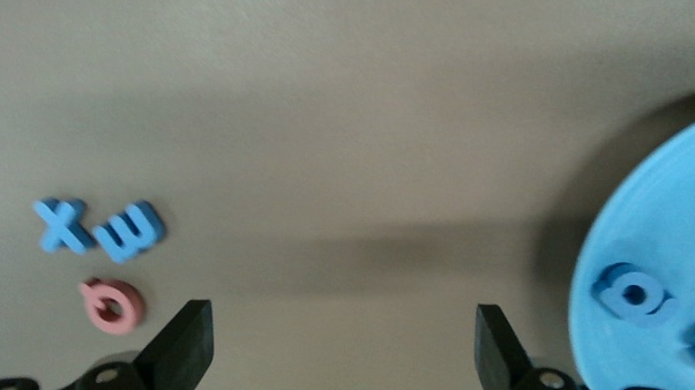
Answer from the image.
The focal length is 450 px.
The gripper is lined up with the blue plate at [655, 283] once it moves 5 inches right and 0 inches up.
